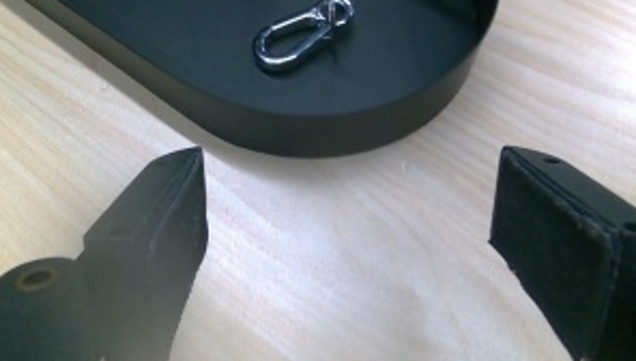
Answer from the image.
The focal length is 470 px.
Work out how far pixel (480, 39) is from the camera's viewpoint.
Approximately 17.2 centimeters.
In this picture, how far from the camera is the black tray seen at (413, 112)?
17.0 centimeters.
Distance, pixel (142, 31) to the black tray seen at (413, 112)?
The distance is about 12.9 centimeters.
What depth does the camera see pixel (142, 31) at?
About 20.8 centimeters.
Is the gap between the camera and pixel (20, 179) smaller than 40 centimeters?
Yes
